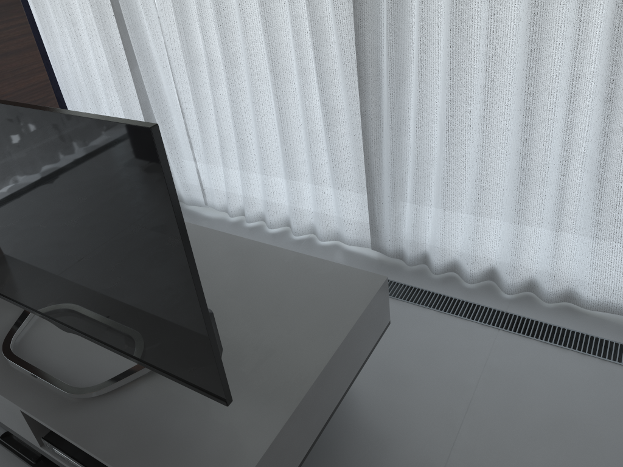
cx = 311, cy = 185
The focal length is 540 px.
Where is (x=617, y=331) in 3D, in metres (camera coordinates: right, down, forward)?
(1.18, 0.56, 2.06)

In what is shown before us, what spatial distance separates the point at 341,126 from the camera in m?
2.41

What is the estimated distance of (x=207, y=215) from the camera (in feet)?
10.4

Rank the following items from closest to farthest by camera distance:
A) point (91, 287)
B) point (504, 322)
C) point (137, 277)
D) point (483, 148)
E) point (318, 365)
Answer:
1. point (137, 277)
2. point (91, 287)
3. point (318, 365)
4. point (483, 148)
5. point (504, 322)

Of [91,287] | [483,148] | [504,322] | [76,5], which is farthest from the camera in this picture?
[76,5]

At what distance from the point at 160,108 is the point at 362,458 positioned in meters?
2.05

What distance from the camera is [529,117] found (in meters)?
1.87

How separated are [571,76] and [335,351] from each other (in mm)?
1170

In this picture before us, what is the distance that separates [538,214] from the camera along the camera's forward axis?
2100 millimetres

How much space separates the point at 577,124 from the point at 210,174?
187cm

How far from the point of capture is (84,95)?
3.30 m

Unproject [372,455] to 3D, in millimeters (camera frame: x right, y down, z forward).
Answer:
(195, 869, 1730)

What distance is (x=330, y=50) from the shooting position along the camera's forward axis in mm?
2259

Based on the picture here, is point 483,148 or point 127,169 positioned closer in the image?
point 127,169

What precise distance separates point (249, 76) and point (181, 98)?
516 millimetres

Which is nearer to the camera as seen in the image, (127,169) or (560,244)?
(127,169)

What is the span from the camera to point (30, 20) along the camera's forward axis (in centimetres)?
307

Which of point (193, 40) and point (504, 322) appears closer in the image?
point (504, 322)

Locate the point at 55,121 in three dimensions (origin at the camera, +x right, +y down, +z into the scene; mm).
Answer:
(-501, -126, 1053)

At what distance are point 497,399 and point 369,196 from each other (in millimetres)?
994

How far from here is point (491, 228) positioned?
2234 millimetres

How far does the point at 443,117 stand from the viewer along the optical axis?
206 centimetres

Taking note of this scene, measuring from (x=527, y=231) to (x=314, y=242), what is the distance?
1083mm
